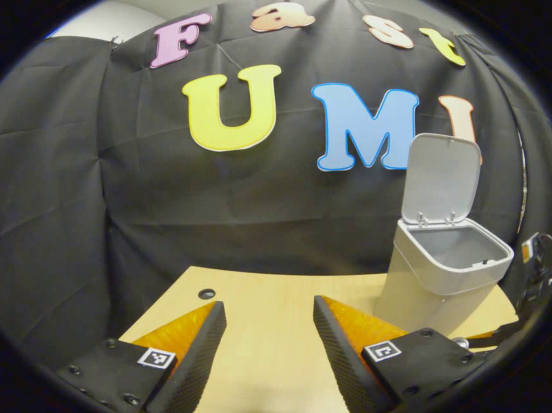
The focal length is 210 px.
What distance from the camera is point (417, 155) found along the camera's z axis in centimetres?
33.0

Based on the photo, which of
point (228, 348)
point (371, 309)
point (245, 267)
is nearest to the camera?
point (228, 348)

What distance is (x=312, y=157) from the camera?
636 millimetres

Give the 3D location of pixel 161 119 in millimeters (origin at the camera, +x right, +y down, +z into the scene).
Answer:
(-435, -387, 642)

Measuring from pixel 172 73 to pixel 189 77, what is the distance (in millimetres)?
102

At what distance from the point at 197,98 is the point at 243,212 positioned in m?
0.501

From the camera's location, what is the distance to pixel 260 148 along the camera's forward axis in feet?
2.120

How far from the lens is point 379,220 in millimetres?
657

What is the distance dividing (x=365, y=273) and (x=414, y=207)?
0.450 m

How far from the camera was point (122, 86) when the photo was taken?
0.612 meters

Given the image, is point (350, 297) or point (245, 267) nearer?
point (350, 297)

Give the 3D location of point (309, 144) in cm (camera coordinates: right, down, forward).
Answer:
(10.9, -22.7, 62.7)

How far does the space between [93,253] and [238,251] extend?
71.8 cm

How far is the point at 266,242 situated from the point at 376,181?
44.9 centimetres

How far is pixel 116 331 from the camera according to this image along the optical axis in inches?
26.19

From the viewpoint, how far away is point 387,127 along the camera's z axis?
0.577 meters

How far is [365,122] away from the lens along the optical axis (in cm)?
58.6

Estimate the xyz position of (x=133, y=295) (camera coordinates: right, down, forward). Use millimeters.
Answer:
(-786, 566, 852)

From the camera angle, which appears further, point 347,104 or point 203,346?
point 347,104

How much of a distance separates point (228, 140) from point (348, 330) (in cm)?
66.9

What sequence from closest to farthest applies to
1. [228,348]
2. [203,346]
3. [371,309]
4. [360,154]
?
[203,346] → [228,348] → [371,309] → [360,154]

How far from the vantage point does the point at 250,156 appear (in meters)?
0.654

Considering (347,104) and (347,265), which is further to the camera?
(347,265)
